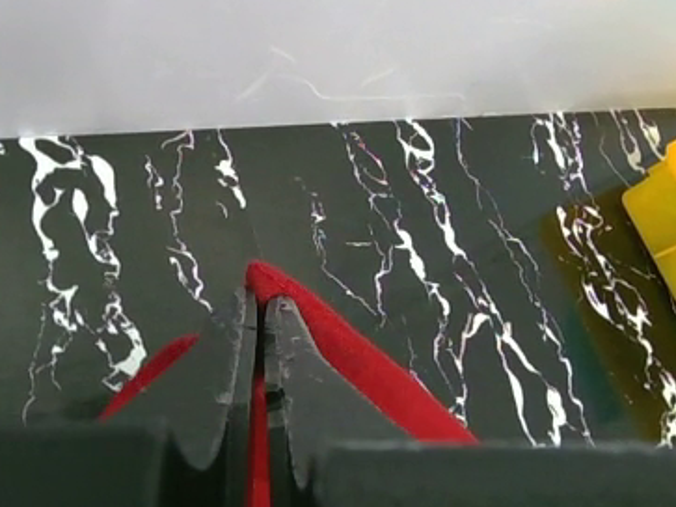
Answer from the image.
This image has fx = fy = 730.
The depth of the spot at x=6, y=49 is 0.247 m.
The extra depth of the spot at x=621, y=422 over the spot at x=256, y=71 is 0.114 m.
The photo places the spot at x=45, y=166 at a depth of 0.306 m.
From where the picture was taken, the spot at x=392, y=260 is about 0.394 m away.
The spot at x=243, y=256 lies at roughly 0.344 m from the camera.
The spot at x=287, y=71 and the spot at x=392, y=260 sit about 0.117 m from each other.
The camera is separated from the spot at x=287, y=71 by 0.337 m.
